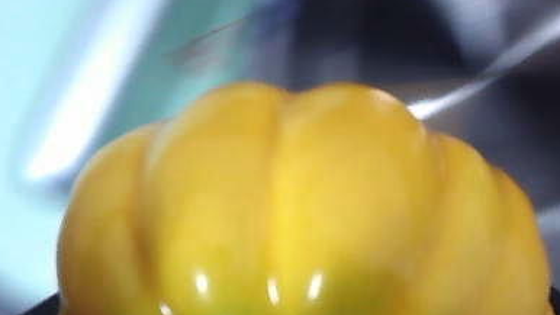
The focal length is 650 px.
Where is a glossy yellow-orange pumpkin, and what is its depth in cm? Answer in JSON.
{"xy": [306, 254], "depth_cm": 7.3}
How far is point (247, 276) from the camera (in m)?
0.073
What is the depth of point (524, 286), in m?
0.083
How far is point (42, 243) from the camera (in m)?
0.256
